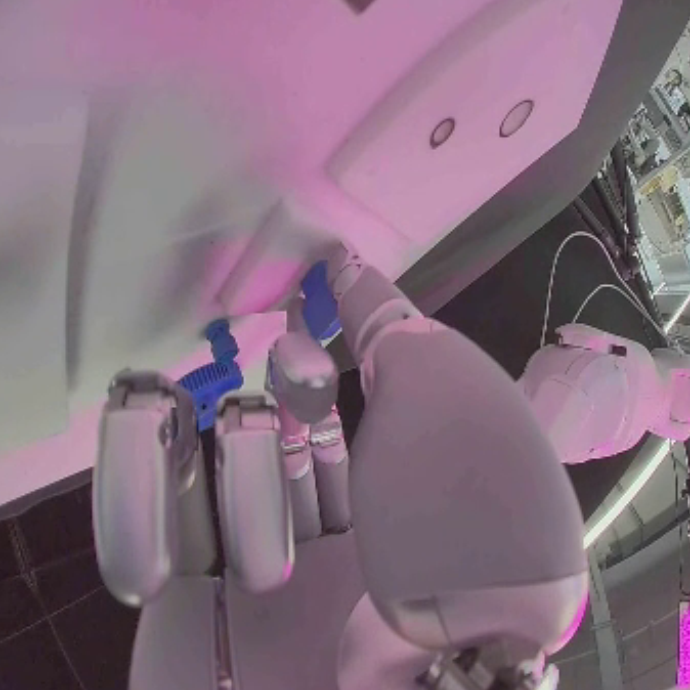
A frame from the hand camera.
Query: How far is the board @ 193,123 from me, looking through this camera?
Result: 5.4 centimeters
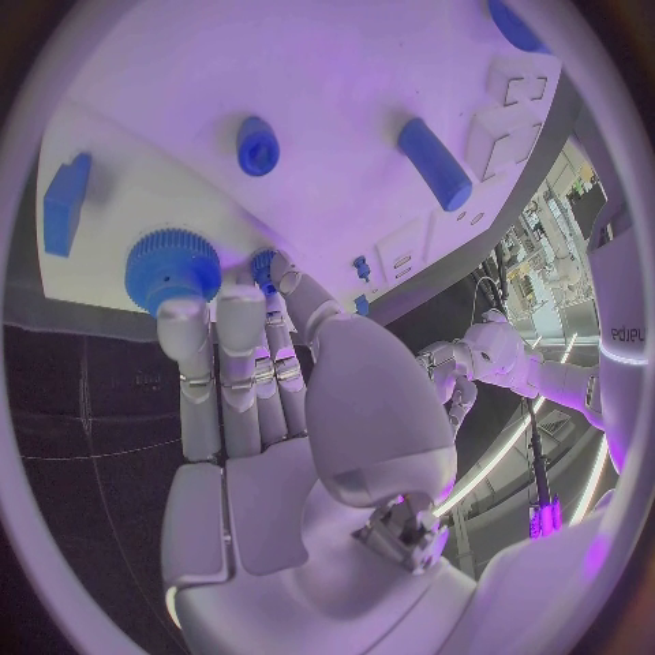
Query: How far is the ridged blue knob @ 173,266 from me, looking through this camera?
Result: 7.7 centimeters
